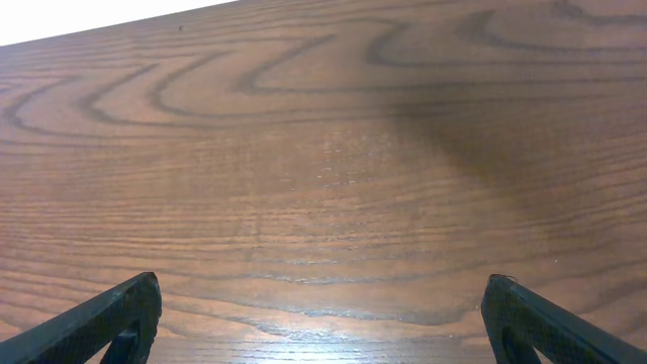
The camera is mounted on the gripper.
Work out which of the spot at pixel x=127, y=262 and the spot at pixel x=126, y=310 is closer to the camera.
The spot at pixel x=126, y=310.
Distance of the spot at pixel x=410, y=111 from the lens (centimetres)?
29.8 centimetres.
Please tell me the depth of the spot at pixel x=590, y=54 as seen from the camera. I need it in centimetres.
27.5 centimetres.
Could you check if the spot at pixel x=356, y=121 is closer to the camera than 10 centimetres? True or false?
False.
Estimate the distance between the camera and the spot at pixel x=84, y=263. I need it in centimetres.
33.8 centimetres.
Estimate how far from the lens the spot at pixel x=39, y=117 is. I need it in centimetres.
39.2 centimetres.
